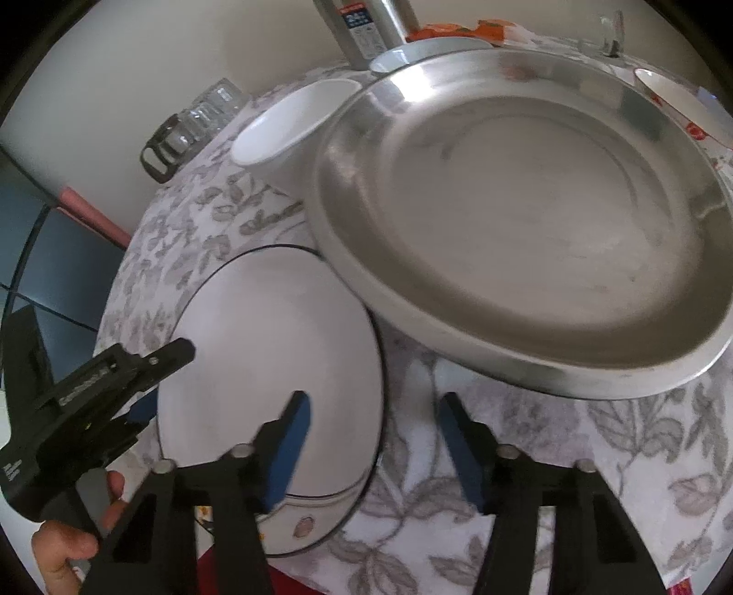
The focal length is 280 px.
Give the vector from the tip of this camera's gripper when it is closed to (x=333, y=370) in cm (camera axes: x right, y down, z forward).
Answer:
(-2.1, -1.2, 1.2)

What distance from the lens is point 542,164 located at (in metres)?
0.113

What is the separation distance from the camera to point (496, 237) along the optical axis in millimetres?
111

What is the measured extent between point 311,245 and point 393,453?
14.0 centimetres

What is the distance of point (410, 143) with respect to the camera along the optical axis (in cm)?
14.4

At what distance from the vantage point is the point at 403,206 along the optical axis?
0.431 ft

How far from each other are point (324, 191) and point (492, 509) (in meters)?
0.134

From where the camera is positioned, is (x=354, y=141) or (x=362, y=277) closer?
(x=362, y=277)

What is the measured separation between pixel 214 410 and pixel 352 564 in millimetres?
133

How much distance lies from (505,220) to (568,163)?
6.2 centimetres

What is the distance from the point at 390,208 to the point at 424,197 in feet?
0.060

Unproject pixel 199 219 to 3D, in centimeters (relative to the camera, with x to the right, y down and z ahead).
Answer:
(-21.0, -12.5, 28.1)

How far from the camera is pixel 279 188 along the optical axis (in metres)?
0.188

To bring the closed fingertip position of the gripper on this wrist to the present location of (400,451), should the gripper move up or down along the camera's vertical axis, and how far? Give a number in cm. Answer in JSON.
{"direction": "down", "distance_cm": 2.4}

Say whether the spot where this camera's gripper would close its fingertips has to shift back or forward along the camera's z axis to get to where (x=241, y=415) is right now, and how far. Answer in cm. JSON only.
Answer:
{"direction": "forward", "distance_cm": 2.9}

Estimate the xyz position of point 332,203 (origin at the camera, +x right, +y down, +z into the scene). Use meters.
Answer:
(-0.017, -0.051, 0.113)

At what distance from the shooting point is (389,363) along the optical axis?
14.0 cm

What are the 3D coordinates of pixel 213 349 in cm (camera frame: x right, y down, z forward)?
(-11.5, 2.0, 18.1)

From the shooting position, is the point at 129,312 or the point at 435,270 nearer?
the point at 435,270

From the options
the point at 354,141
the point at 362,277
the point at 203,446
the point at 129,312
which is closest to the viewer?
the point at 362,277

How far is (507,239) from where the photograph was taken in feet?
0.357

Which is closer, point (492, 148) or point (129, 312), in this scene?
point (492, 148)

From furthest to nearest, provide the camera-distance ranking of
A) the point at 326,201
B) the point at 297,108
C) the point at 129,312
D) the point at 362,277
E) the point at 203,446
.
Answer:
the point at 129,312 → the point at 297,108 → the point at 203,446 → the point at 326,201 → the point at 362,277

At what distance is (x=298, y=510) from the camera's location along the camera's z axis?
119 mm

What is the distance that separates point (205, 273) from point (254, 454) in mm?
218

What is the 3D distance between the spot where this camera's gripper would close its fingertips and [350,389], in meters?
0.013

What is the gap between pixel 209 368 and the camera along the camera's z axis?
0.178m
